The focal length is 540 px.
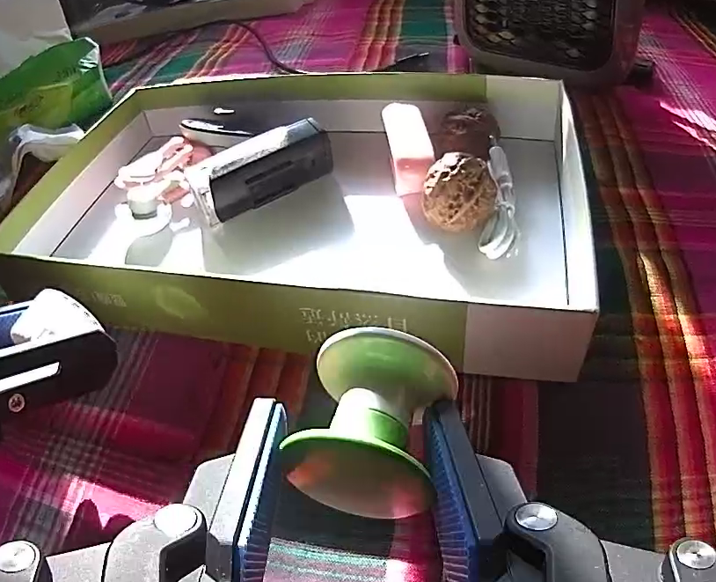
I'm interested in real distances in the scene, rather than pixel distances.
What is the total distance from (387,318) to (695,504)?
11.2 cm

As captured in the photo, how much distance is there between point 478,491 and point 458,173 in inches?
5.53

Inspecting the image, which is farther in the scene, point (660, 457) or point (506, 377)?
point (506, 377)

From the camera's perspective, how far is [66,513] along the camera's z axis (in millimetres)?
152

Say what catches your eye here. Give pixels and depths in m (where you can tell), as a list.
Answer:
- green spool-shaped holder (373, 409): 0.112 m
- white cable (501, 216)

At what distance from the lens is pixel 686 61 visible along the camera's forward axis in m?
0.327

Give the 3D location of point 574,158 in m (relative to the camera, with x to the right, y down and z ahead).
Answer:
(0.085, -0.051, 0.196)

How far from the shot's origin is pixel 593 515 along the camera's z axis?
136 mm

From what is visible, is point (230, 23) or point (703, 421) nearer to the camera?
point (703, 421)

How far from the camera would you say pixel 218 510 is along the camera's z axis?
0.272 ft

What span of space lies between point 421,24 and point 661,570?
16.53 inches

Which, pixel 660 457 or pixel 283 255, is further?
pixel 283 255

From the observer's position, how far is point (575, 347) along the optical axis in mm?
151

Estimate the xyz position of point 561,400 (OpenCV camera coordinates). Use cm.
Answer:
(6.5, 3.5, 16.3)

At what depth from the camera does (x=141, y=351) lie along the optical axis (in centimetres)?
19.7

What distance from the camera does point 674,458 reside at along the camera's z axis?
14.2 centimetres

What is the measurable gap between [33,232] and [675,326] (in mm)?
280

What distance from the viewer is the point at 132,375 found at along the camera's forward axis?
0.624 ft
